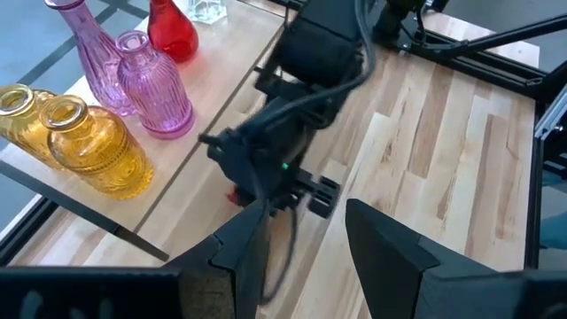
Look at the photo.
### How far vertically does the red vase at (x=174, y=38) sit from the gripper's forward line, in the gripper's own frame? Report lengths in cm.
I'd say 8.1 cm up.

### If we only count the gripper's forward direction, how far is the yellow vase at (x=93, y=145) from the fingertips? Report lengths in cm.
Roughly 13.6 cm ahead of the tips.

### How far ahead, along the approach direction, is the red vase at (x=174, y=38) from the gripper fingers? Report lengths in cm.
About 32.7 cm along the axis.

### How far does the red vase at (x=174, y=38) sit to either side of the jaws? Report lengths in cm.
16.3 cm to the left to line up with the red vase at (x=174, y=38).

